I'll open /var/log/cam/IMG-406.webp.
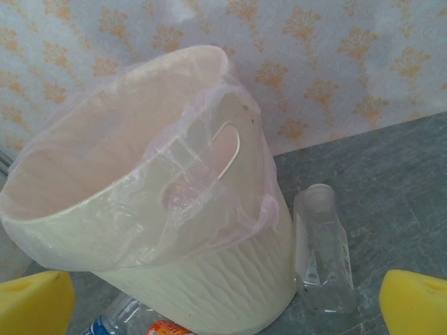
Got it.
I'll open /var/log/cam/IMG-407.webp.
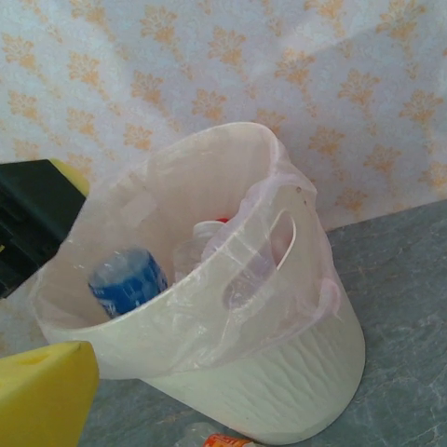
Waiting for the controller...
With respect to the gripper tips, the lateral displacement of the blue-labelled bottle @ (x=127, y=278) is 5 inches left.
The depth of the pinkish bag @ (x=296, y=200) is 11 inches.
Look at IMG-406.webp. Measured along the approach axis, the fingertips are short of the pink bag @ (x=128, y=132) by 14 inches.
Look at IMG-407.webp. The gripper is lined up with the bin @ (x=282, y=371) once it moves 0 inches right and 7 inches down.
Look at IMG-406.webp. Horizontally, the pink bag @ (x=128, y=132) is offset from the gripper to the left.
